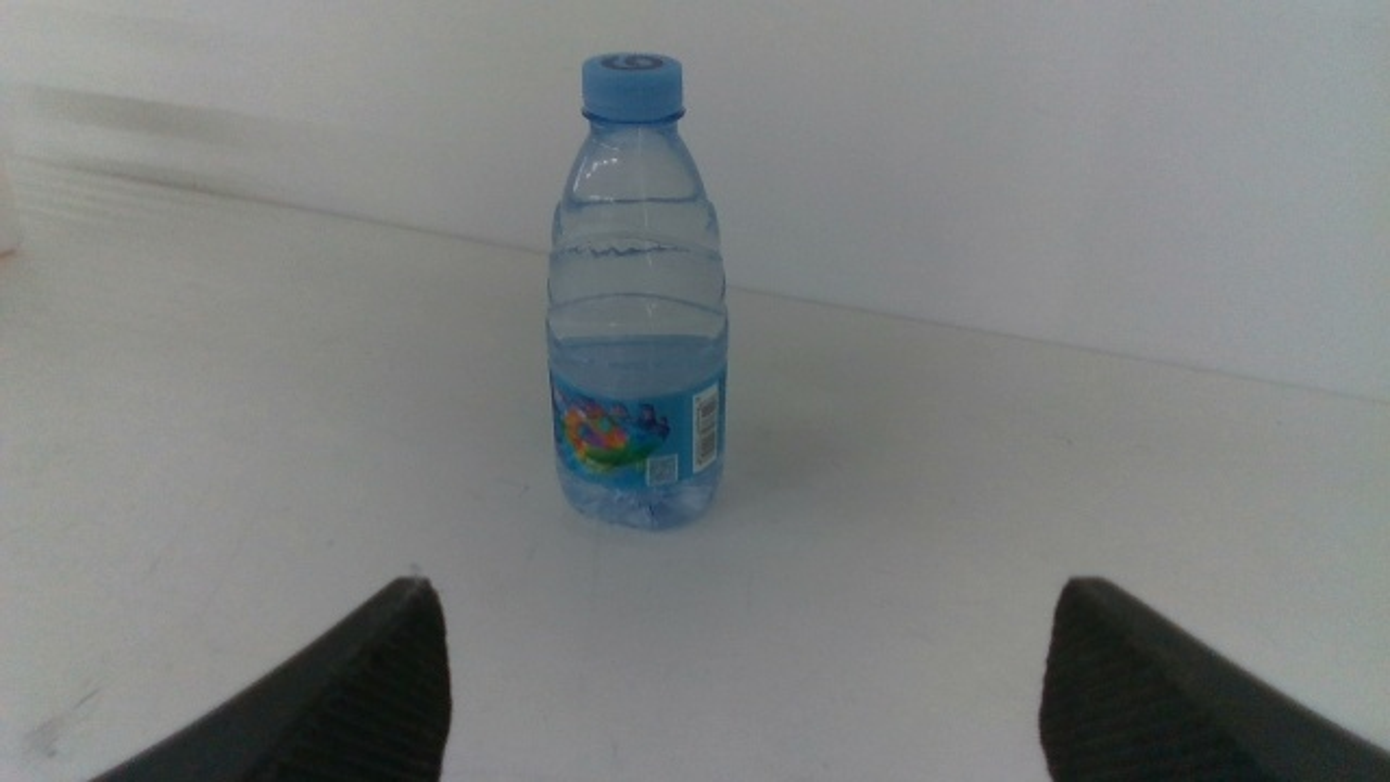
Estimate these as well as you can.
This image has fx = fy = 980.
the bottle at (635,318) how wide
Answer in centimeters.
I'd put it at 5.9 cm.
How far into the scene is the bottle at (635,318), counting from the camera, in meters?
The camera is 0.324 m from the bottle at (635,318).
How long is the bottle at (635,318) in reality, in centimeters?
That's around 16.3 cm.
